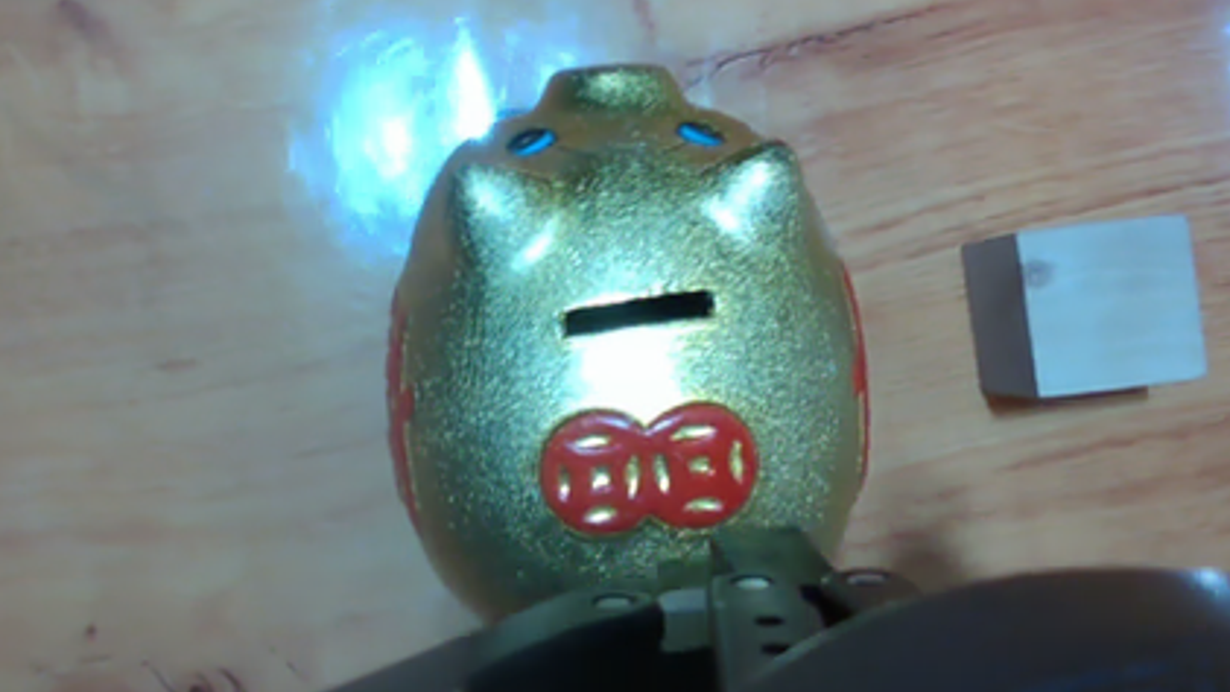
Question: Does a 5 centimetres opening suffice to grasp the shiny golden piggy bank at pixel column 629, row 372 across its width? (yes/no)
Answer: No.

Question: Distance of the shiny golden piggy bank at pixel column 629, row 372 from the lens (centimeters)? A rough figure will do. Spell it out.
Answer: Thirty-one centimetres.

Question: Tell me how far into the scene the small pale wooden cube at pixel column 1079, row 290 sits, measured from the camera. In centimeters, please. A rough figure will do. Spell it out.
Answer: Thirty-nine centimetres.

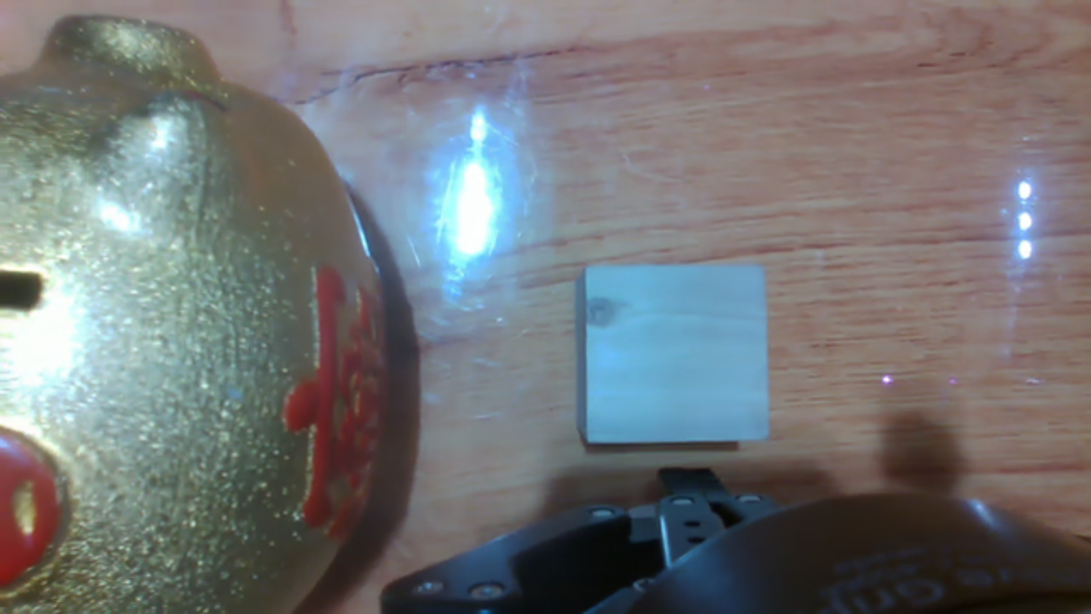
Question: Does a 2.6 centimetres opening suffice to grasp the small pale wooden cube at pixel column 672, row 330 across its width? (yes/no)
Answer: No.

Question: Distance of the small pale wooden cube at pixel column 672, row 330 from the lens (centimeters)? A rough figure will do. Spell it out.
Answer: Twenty-one centimetres.

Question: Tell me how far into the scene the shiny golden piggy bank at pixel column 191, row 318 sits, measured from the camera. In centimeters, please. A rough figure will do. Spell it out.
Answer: Fifteen centimetres.

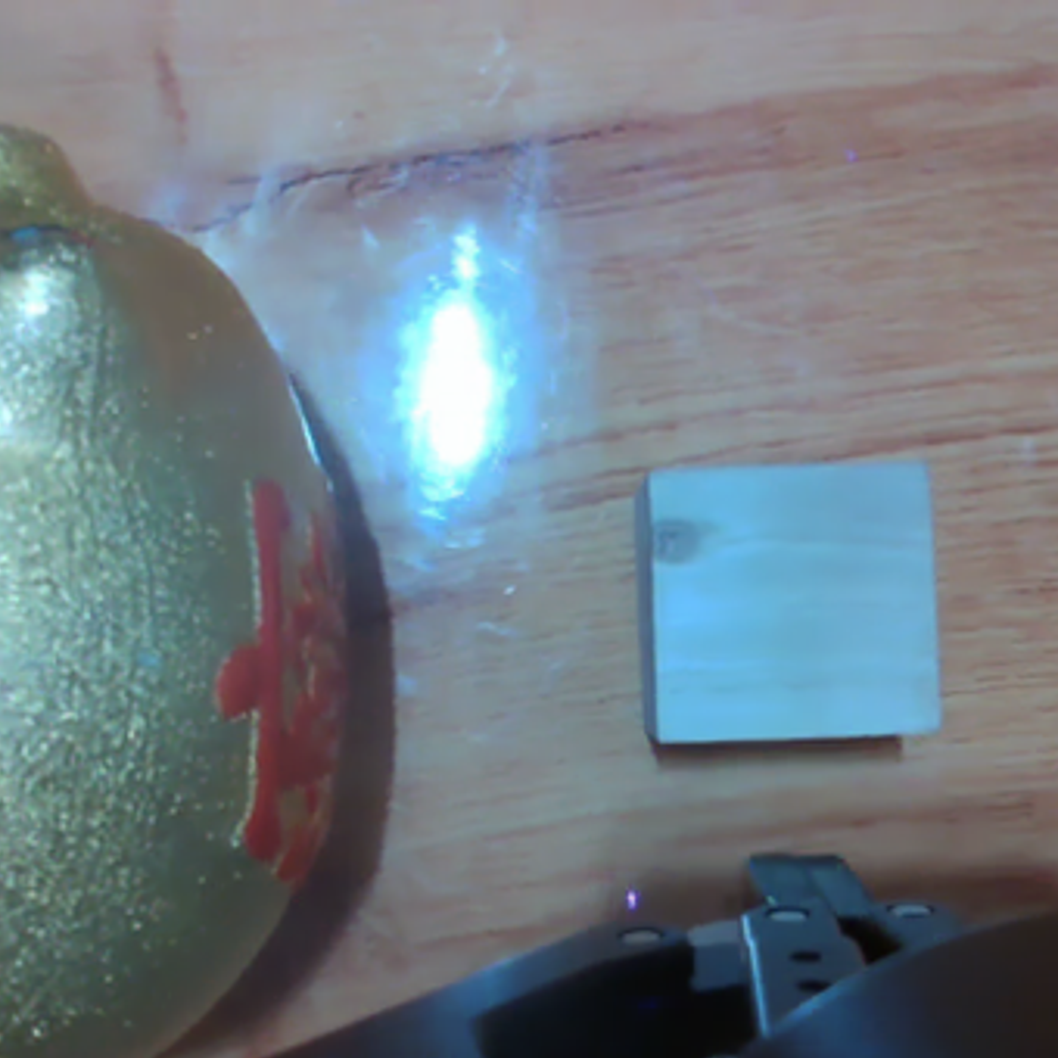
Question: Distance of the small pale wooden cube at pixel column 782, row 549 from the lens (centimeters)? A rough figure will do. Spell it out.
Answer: Twenty-five centimetres.

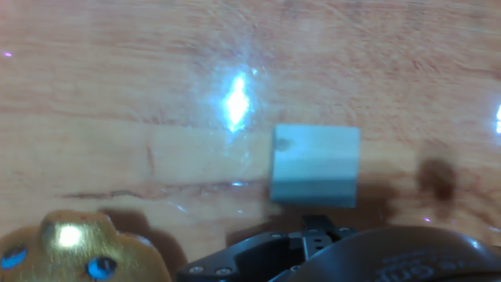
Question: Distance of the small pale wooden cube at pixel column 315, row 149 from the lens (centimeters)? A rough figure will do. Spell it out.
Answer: Twenty-six centimetres.

